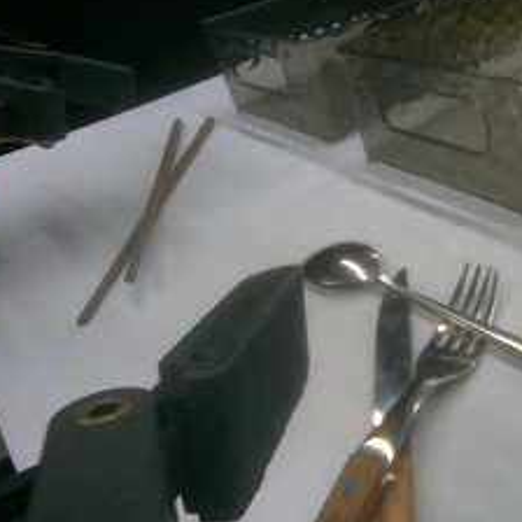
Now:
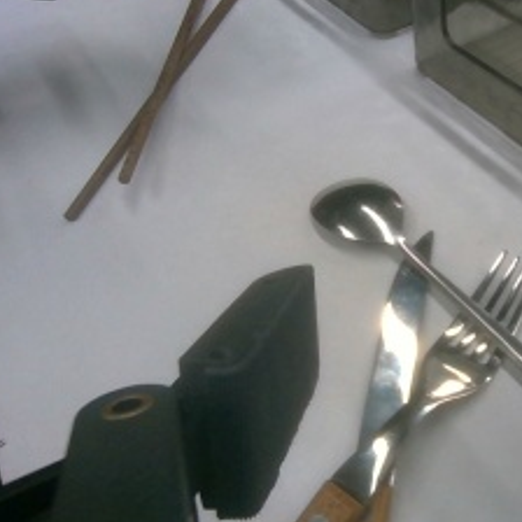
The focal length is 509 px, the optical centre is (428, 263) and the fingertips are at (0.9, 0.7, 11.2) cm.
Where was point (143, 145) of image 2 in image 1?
[141, 254]
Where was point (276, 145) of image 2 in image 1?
[258, 234]
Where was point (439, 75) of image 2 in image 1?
[387, 158]
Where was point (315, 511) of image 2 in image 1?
[347, 475]
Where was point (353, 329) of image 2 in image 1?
[348, 352]
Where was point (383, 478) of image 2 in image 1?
[401, 447]
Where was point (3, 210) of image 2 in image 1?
[16, 332]
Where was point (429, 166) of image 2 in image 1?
[393, 223]
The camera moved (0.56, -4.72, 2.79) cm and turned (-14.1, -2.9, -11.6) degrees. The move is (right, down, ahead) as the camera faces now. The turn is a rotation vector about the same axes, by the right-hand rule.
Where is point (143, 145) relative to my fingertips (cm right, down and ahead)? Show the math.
Match in image 1: (141, 254)
Lens distortion: small
Without the rotation = (141, 254) rotated by (14.1, 2.9, 11.6) degrees = (182, 71)
Shift in y = 71 - 145 = -74 px
Pixels from centre = 71 - 263 = -192 px
Depth = (focal length · move down - pixels from centre · move ahead) / shift = (509 · (-4.72) - (-192) · 2.79) / (-74) = (-2402.48 - (-535.68)) / (-74) = -1866.8 / (-74) = 25.2 cm
Right of the camera ≈ -14.3 cm
Down from the camera ≈ -5.9 cm
Offset = (right, down, depth) - fingertips = (-14.3, -5.9, 25.2) - (0.9, 0.7, 11.2) = (-15.2, -6.6, 14.0) cm
Would the fingertips close on that exact spot? no
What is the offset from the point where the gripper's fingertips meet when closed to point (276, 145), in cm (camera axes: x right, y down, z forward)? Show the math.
Match in image 1: (258, 234)
Lens distortion: small
Without the rotation = (258, 234) rotated by (14.1, 2.9, 11.6) degrees = (300, 73)
Shift in y = 73 - 145 = -72 px
Pixels from centre = 73 - 263 = -190 px
Depth = (focal length · move down - pixels from centre · move ahead) / shift = (509 · (-4.72) - (-190) · 2.79) / (-72) = (-2402.48 - (-530.1)) / (-72) = -1872.38 / (-72) = 26.0 cm
Right of the camera = (x - centre x) · depth / focal length = (276 - 428) · 26.0 / 509 = -7.8 cm
Down from the camera = (y - centre y) · depth / focal length = (145 - 263) · 26.0 / 509 = -6.0 cm
Offset = (right, down, depth) - fingertips = (-7.8, -6.0, 26.0) - (0.9, 0.7, 11.2) = (-8.7, -6.7, 14.8) cm
Would the fingertips close on that exact spot? no
